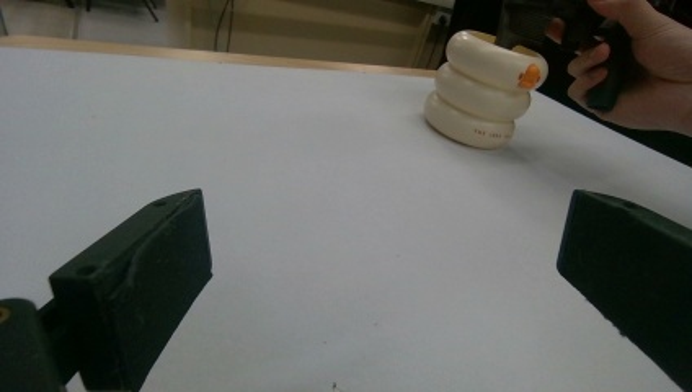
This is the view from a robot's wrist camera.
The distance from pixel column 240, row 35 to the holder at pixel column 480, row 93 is 1389 mm.
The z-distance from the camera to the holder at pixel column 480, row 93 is 345 mm.
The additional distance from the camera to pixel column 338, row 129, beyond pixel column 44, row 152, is 125 mm.
